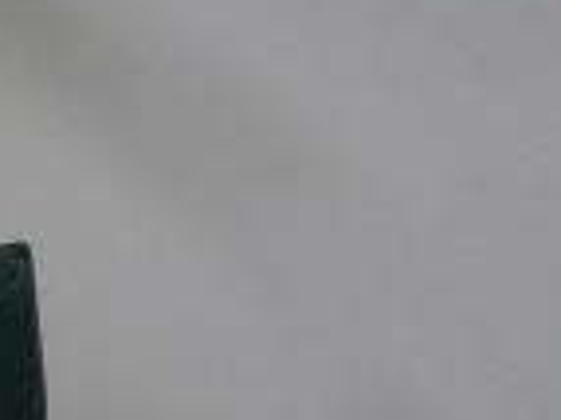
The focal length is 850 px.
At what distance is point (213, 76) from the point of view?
27.4 centimetres

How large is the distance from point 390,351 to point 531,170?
4.06 inches

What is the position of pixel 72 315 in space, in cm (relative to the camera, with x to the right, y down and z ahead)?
(-4.6, 2.3, 18.9)

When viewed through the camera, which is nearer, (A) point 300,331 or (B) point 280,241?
(A) point 300,331

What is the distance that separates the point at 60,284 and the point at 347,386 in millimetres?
69

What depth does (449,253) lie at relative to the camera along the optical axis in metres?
0.234

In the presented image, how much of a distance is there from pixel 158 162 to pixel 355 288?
65mm

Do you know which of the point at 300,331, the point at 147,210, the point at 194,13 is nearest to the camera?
the point at 300,331

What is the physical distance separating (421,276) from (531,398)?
0.043 meters

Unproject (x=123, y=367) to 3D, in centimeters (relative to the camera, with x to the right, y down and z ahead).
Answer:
(-3.3, 3.3, 18.2)

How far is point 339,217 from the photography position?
0.770 ft

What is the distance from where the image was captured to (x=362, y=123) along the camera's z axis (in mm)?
272

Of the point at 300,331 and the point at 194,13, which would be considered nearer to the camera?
the point at 300,331

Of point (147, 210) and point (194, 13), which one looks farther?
point (194, 13)

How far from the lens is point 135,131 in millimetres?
244

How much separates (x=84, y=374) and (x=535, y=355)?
0.362 feet

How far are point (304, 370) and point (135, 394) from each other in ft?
0.126

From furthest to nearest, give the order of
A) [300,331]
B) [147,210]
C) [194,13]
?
[194,13], [147,210], [300,331]

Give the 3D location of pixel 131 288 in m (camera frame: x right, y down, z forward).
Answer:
(-0.034, 0.018, 0.199)

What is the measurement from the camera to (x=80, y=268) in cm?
20.0

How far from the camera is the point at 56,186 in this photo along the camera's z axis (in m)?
0.219

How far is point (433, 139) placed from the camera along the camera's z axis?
0.275 m

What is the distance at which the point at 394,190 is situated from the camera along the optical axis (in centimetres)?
25.0
